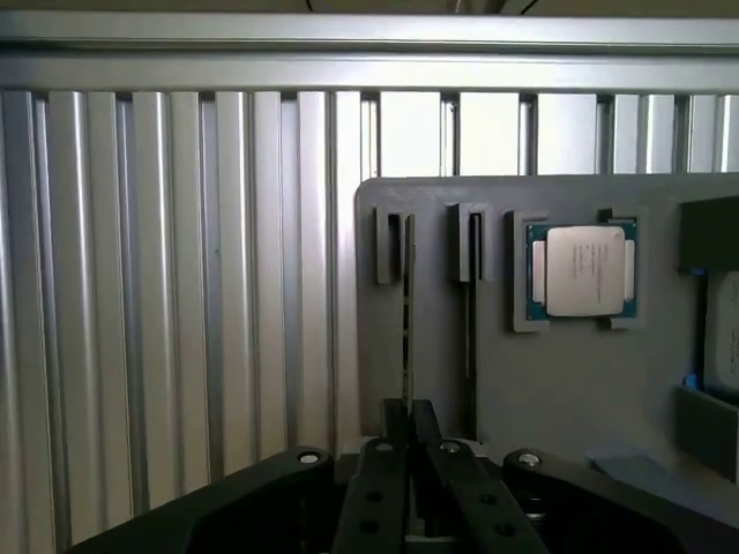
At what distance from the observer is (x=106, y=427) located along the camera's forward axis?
0.228 metres

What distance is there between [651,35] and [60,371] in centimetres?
34.2

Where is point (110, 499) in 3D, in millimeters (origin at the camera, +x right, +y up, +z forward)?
(-132, -111, 230)

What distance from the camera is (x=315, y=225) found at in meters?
0.227

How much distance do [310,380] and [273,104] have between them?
0.139 meters

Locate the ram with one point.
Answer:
[407,301]

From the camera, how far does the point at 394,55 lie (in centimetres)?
22.4

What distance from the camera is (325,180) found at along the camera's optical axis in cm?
22.6

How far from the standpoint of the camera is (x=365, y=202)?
222mm

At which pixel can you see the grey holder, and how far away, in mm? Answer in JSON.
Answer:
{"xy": [555, 381], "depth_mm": 226}

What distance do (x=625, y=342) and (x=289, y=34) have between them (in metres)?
0.225

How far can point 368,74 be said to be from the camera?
0.730ft

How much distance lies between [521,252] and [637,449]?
0.398 feet

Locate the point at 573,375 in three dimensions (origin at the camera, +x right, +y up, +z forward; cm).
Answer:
(10.3, -4.7, 22.6)

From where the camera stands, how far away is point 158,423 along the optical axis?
228 millimetres

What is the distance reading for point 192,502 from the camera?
0.273 feet

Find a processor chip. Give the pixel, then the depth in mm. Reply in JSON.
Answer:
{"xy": [584, 268], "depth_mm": 210}
